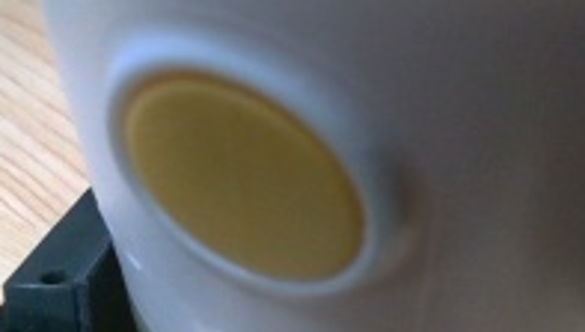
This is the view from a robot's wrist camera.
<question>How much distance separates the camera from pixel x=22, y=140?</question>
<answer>21.8 cm.</answer>
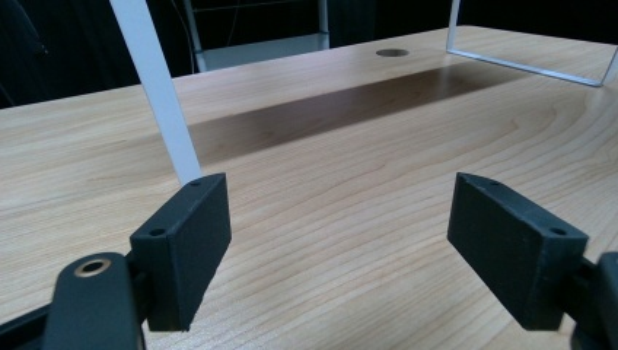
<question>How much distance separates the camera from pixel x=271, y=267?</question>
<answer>19.9 cm.</answer>
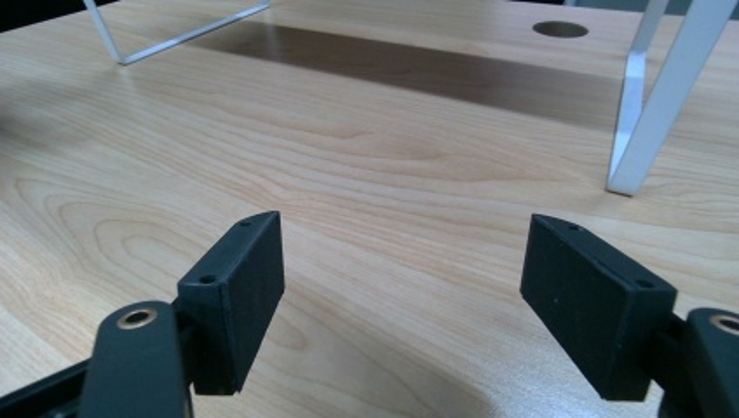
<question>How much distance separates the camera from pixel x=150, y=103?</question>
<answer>27.0 cm.</answer>
